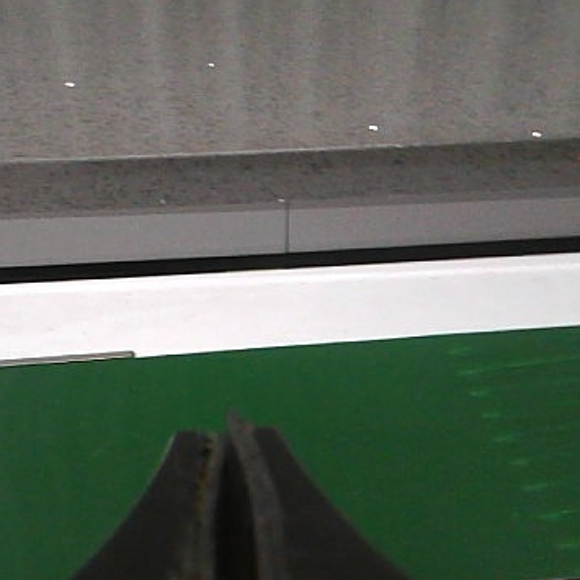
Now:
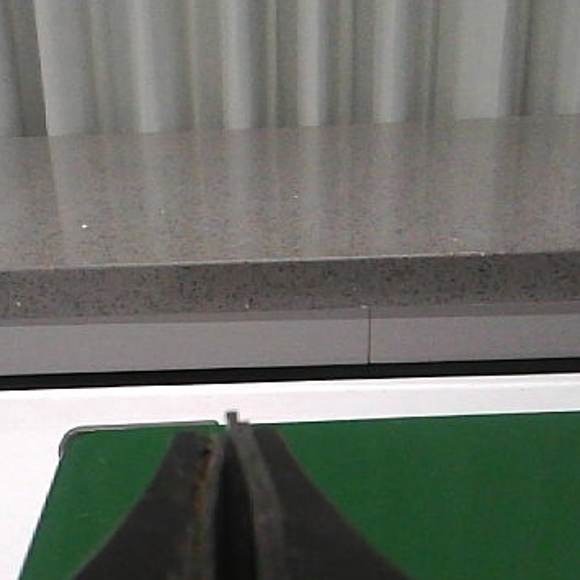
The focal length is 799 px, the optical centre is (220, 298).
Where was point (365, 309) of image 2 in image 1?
[282, 202]
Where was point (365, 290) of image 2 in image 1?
[282, 183]
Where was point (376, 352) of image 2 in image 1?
[294, 241]
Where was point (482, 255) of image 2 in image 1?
[399, 147]
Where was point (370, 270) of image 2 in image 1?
[287, 163]
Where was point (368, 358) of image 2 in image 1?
[286, 247]
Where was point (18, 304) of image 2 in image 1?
out of view
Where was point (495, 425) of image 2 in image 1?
[403, 347]
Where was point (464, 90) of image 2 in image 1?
out of view
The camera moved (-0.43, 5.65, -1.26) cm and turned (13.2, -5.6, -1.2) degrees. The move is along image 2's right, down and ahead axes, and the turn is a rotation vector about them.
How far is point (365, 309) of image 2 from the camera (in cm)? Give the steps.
Same point in image 1: (282, 202)
Lens distortion: small
Without the rotation = (282, 202) rotated by (-13.2, 5.6, 1.2) degrees = (362, 389)
Disparity in y = 389 - 309 = 80 px
Pixels from centre = 389 - 298 = 91 px
Depth = (focal length * move down - pixels from centre * move ahead) / disparity = (799 * 5.65 - 91 * (-1.26)) / 80 = (4514.35 - (-114.66)) / 80 = 4629.01 / 80 = 57.9 cm
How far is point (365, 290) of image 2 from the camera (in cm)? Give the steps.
Same point in image 1: (282, 183)
Lens distortion: small
Without the rotation = (282, 183) rotated by (-13.2, 5.6, 1.2) degrees = (362, 370)
Disparity in y = 370 - 290 = 80 px
Pixels from centre = 370 - 298 = 72 px
Depth = (focal length * move down - pixels from centre * move ahead) / disparity = (799 * 5.65 - 72 * (-1.26)) / 80 = (4514.35 - (-90.72)) / 80 = 4605.07 / 80 = 57.6 cm
